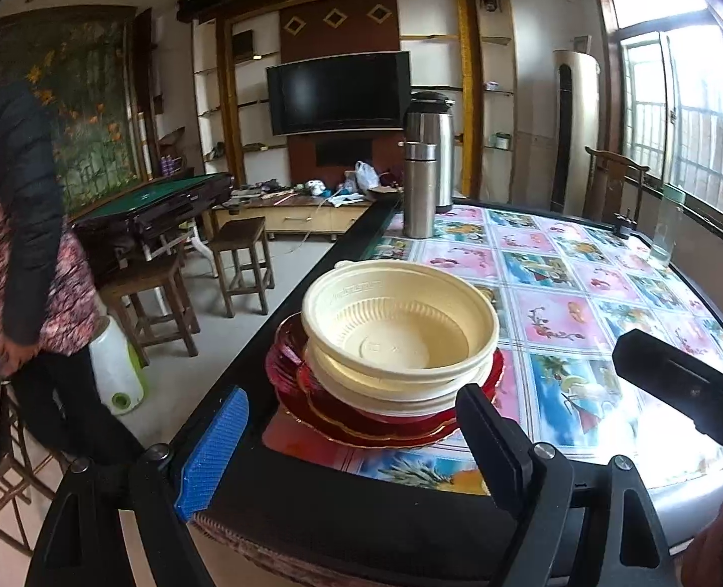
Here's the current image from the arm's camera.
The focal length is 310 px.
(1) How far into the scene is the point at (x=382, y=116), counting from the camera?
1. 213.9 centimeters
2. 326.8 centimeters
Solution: 1. 213.9 centimeters
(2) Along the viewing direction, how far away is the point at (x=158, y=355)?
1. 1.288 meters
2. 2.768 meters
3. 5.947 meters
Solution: 1. 1.288 meters
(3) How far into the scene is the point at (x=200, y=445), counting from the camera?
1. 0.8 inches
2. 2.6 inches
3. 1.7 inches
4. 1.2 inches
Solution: 2. 2.6 inches
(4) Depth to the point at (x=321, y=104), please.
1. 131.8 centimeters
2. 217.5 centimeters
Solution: 2. 217.5 centimeters
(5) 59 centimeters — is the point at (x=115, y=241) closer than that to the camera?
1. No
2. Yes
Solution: 1. No
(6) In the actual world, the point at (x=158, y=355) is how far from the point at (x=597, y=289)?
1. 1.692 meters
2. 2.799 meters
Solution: 1. 1.692 meters
